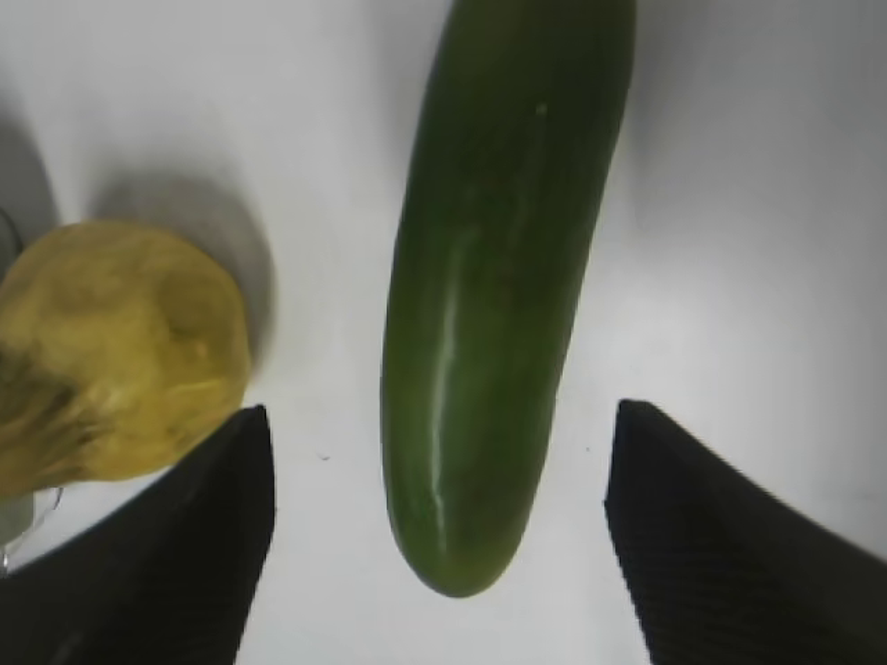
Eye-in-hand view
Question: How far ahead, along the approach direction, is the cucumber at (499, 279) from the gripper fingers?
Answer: Around 4.0 centimeters to go.

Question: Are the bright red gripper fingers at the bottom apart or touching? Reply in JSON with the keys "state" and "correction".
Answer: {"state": "apart", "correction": "The gripper fingers are black, not bright red."}

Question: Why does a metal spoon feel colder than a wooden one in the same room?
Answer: Metal conducts heat away from your hand faster than wood does.

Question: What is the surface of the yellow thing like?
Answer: It looks lumpy and uneven, with some shiny patches.

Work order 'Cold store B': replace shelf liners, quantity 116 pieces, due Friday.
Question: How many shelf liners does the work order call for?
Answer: 116 pieces

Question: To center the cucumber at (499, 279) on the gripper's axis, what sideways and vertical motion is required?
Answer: 1.4 centimeters right and 1.7 centimeters up should do it.

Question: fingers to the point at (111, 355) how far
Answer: Approximately 9.6 centimeters.

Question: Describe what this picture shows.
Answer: A dark green cucumber lies on a pale surface between two gripper fingers, with a rounded yellow object at the left edge.

